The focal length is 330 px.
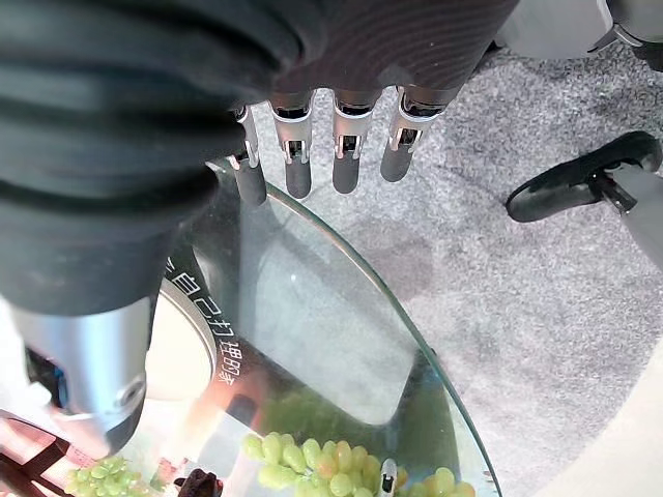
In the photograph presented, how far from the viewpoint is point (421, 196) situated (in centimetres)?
61.7

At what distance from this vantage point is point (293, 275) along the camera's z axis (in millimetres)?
259

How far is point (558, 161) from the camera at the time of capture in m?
0.53

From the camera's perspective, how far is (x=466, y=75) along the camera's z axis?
3.05 inches

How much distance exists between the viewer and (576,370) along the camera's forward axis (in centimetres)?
74.0

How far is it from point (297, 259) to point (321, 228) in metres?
0.03

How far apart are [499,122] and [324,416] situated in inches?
20.03

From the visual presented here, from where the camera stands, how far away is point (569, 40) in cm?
19.6

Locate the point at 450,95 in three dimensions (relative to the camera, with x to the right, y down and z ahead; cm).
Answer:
(3.7, -4.7, 9.0)

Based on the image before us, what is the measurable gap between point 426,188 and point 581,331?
451 millimetres

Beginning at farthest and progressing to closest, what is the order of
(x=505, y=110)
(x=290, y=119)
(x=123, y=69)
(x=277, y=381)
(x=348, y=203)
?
(x=348, y=203) > (x=505, y=110) > (x=277, y=381) > (x=290, y=119) > (x=123, y=69)

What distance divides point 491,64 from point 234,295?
0.50m

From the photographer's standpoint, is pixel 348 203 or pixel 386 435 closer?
pixel 386 435

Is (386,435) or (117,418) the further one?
(386,435)

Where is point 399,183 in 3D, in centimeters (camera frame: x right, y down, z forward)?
(15.4, -15.5, 61.4)

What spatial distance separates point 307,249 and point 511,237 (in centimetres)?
52.5

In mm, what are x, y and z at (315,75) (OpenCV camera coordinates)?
(0, -41, 71)

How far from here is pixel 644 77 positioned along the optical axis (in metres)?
0.45

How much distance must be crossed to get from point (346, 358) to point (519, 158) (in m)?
0.47

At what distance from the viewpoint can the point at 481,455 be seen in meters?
0.31

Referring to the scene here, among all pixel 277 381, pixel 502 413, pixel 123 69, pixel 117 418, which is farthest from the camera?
pixel 502 413

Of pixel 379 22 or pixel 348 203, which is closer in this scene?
pixel 379 22

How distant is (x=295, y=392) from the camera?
33.7cm
